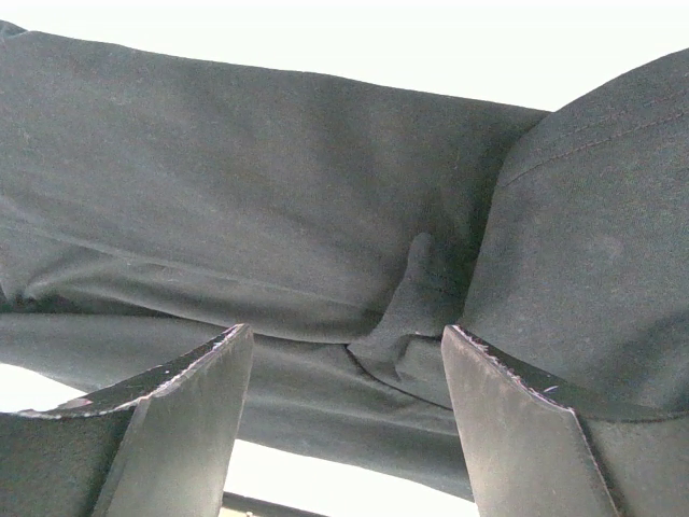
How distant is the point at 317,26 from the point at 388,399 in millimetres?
198

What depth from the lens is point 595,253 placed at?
153mm

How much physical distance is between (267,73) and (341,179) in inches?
2.10

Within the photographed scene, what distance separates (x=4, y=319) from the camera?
0.997 feet

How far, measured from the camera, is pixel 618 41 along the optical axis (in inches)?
5.66

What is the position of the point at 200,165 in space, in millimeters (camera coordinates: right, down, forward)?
(-72, -41, 203)

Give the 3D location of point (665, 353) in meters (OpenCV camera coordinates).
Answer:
(0.126, 0.042, 0.166)

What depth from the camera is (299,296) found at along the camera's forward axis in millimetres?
232

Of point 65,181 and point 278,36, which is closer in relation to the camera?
point 278,36

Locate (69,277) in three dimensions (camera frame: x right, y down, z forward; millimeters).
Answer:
(-186, 19, 275)

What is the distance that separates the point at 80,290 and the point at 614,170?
0.311 m

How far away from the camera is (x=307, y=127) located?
0.181m

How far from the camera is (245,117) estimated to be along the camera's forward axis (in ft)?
0.607

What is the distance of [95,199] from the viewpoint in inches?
9.20

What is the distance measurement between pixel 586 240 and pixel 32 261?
0.326 m

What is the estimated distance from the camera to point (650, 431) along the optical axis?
0.163 ft

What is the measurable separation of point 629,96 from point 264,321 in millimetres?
201

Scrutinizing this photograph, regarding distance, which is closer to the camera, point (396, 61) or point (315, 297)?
point (396, 61)

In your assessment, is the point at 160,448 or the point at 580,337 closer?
the point at 160,448

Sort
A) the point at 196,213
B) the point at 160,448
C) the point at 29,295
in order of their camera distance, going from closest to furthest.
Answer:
the point at 160,448 < the point at 196,213 < the point at 29,295

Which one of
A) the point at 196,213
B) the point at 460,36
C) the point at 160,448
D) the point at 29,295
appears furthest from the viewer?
the point at 29,295

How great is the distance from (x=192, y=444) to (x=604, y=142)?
0.499 ft

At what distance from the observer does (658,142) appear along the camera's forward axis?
136 mm
